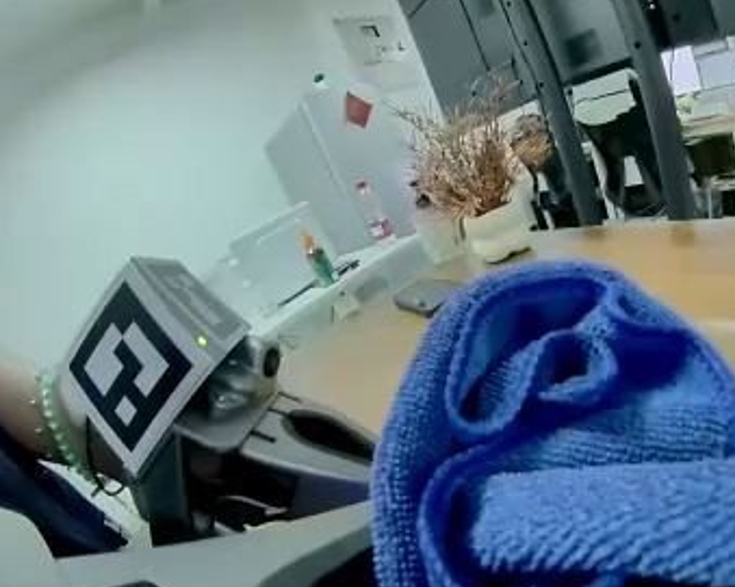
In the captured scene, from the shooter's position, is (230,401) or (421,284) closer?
(230,401)

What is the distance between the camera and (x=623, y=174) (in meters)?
1.379

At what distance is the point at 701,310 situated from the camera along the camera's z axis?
16.5 cm

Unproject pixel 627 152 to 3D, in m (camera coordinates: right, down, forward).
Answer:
(1.281, -0.805, 1.303)

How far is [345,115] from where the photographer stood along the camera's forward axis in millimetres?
1569

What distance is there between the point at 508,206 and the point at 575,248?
126mm

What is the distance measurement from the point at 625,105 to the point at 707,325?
168.2 centimetres

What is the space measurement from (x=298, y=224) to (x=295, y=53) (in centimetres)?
149.3

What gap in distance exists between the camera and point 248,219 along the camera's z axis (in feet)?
6.245

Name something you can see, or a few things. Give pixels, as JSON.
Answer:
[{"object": "cloth", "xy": [595, 438]}]

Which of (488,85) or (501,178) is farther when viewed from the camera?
(488,85)

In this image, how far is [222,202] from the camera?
184.3cm

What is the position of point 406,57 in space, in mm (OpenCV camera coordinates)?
(170, -1671, 2126)

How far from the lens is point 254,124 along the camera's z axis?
187.9 cm

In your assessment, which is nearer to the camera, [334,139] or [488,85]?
[488,85]

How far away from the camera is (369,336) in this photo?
1.642 feet

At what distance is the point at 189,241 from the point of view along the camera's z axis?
1.783m

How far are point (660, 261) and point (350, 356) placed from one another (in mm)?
419
